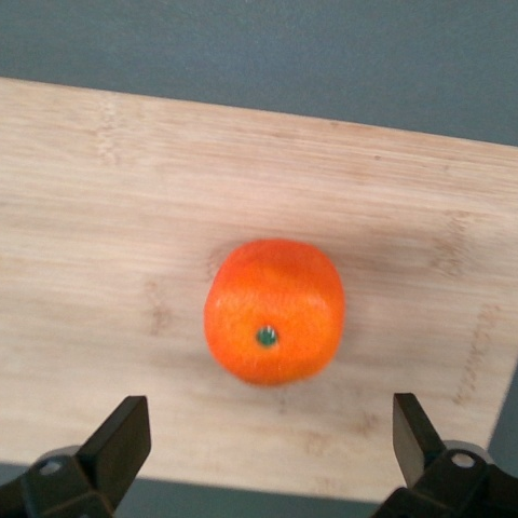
How wide does the hand have to open to take the orange?
a. 64 mm b. 103 mm
a
From the camera's point of view, which is nearer: the orange or the cutting board?
a. the cutting board b. the orange
b
